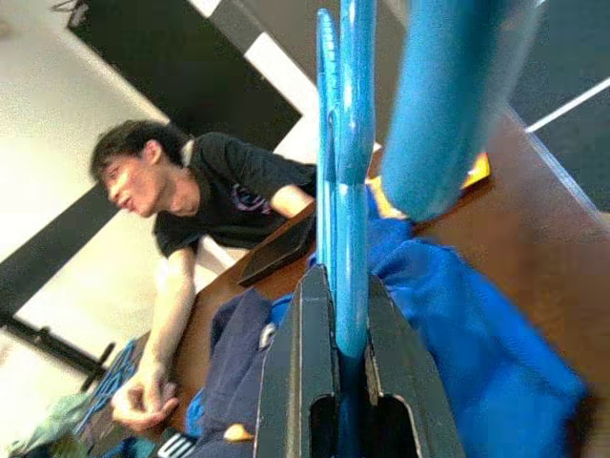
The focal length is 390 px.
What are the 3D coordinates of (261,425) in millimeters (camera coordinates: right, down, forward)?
(-6, 33, 63)

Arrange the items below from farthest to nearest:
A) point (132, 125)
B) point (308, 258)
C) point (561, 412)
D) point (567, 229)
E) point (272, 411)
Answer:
point (132, 125)
point (308, 258)
point (567, 229)
point (561, 412)
point (272, 411)

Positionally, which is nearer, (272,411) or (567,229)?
(272,411)

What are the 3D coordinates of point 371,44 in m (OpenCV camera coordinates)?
(0.013, -0.032, 0.069)

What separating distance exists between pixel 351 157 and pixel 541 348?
0.170 metres

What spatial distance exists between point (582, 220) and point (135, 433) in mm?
644

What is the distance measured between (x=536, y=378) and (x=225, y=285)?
0.646m

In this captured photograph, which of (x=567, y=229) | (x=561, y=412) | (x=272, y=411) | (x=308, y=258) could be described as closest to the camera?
(x=272, y=411)

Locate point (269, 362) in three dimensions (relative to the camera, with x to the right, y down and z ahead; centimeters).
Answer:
(-0.6, 2.7, 7.4)

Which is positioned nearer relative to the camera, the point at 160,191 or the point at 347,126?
the point at 347,126

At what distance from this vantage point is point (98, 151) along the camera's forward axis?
2.793 ft

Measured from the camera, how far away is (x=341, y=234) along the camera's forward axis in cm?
7.2

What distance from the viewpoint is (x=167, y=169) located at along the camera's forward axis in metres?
0.905

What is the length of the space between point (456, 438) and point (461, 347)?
0.138 meters

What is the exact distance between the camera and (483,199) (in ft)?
1.013

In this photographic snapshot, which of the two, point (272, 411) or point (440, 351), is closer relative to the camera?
point (272, 411)

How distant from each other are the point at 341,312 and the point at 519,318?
16.9 centimetres

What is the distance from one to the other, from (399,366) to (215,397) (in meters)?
0.283

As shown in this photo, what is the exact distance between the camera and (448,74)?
77mm

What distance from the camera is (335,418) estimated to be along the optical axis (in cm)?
6.6

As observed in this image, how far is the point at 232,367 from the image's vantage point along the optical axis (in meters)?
0.319

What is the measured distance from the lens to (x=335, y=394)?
65 mm

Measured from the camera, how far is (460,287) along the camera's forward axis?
22.8 cm
